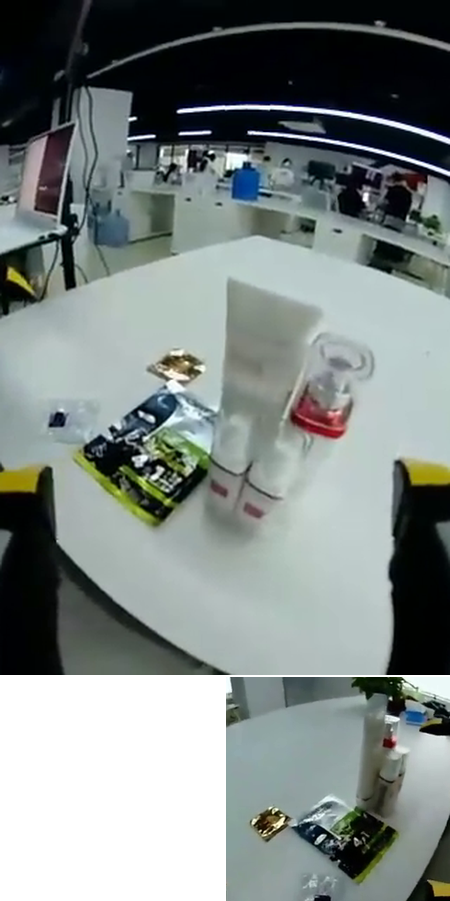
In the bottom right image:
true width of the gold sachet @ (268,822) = 6 cm.
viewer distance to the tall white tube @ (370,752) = 23 cm.
